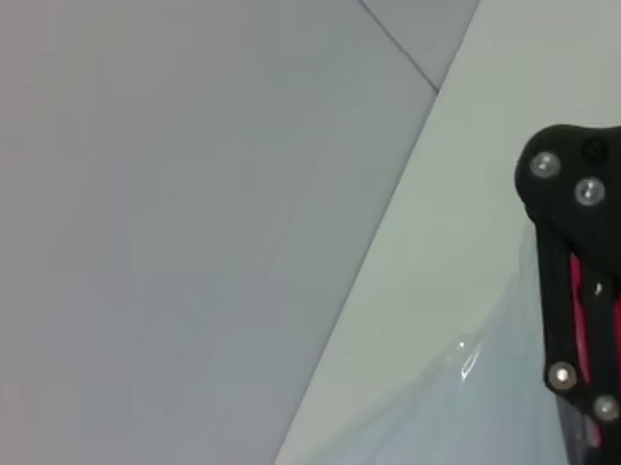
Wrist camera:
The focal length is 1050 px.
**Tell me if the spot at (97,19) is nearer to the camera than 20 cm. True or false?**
false

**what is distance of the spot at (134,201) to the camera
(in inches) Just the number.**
18.5

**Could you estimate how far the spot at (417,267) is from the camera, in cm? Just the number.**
53.4

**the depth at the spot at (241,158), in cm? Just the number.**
52.2

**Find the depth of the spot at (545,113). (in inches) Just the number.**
21.6

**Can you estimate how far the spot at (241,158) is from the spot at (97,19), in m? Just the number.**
0.097

